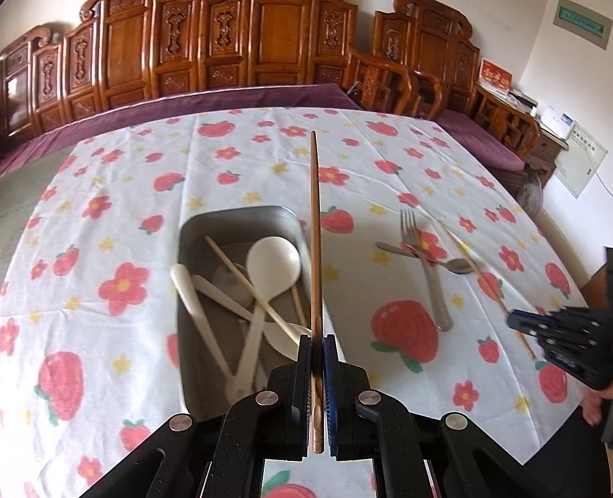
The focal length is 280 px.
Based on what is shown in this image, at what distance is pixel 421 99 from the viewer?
2.863 ft

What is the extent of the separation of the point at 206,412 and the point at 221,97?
43.15 inches

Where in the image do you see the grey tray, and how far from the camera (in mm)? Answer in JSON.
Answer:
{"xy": [237, 212], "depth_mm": 289}

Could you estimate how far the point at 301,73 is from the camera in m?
1.11

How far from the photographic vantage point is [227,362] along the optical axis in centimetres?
23.0

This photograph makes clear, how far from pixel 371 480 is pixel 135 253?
13.95 inches

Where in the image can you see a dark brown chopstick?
[315, 238]

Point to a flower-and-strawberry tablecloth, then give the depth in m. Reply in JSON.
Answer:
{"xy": [105, 283], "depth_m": 0.266}

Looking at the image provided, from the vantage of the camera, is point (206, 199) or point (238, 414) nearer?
point (238, 414)

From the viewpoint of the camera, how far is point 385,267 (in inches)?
12.86

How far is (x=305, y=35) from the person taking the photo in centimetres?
99.2

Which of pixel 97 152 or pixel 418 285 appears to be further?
pixel 97 152

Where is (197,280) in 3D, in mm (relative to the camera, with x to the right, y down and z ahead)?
(-110, 30, 264)

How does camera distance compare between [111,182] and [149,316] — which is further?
[111,182]

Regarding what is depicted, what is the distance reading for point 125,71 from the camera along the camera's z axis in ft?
2.83

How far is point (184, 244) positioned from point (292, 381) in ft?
0.70

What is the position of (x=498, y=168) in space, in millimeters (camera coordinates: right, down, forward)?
(820, -371, 962)

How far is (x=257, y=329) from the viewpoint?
0.24 metres

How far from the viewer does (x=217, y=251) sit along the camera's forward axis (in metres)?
0.29

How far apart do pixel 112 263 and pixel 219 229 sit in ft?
0.49
